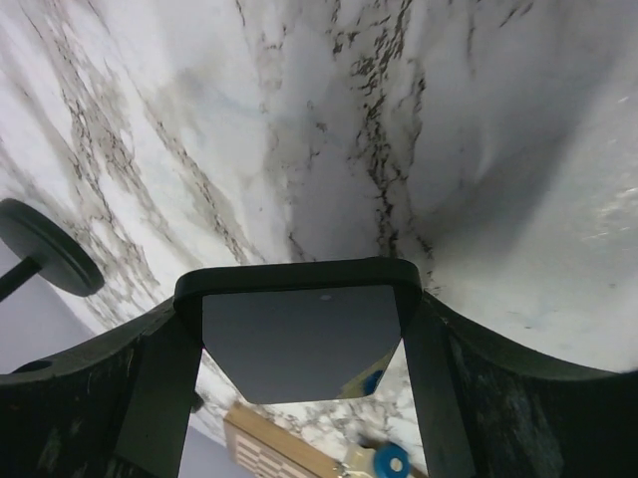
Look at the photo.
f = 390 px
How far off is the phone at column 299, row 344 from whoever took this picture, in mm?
144
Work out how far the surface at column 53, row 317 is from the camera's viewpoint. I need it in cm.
53.4
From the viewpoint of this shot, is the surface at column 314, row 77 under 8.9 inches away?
yes
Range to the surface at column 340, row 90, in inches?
4.7
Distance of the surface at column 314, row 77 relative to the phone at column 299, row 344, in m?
0.092
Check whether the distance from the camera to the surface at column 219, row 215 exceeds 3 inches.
yes
